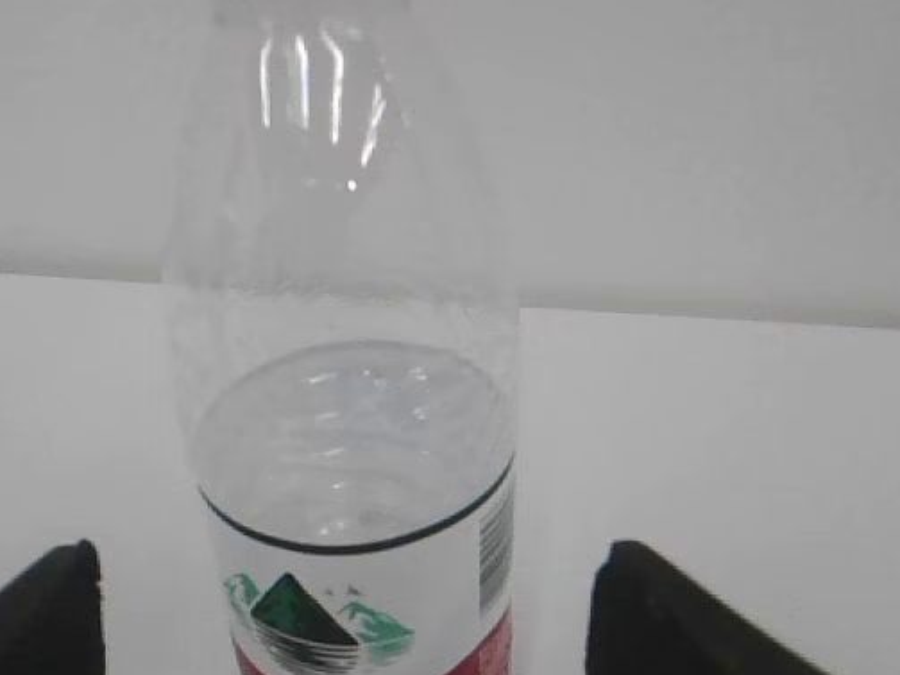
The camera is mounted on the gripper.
Question: Along the approach vector, what's the offset from the TCP to the bottle at <353, 530>? Use a full sentence.
Answer: To be level with the bottle at <353, 530>, the gripper must still advance 0.022 m.

Question: Find the left/right offset of the bottle at <353, 530> relative to the tips of the gripper. Use a full sentence.
Answer: In the left-right direction, the bottle at <353, 530> is displaced from the claw by 0.003 m right.

